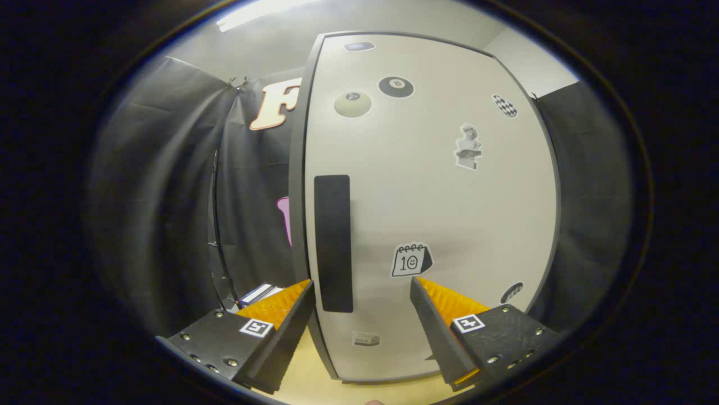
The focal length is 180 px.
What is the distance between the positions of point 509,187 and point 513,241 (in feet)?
0.242

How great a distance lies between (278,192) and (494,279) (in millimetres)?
675

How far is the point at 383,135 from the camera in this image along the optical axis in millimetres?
161

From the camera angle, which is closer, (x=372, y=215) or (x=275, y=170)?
(x=372, y=215)

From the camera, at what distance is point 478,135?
0.156 m

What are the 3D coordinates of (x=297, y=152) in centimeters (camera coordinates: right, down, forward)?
(-6.5, -6.5, 16.6)

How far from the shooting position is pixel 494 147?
15.5 centimetres

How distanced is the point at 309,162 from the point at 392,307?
0.189m

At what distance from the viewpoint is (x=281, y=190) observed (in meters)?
0.619

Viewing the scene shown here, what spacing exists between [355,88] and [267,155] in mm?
588

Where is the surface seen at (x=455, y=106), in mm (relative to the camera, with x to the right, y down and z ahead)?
(102, -133, 156)

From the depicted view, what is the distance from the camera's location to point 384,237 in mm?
163

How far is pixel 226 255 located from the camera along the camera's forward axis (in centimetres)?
61.2

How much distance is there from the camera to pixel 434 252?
0.163 metres

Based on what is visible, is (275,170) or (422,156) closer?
(422,156)

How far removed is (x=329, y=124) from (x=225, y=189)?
0.707 m

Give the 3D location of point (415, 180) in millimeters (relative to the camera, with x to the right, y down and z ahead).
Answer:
(46, -30, 161)

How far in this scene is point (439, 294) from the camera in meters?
0.111

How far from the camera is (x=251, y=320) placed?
0.065 metres

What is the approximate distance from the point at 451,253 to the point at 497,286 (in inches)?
3.93
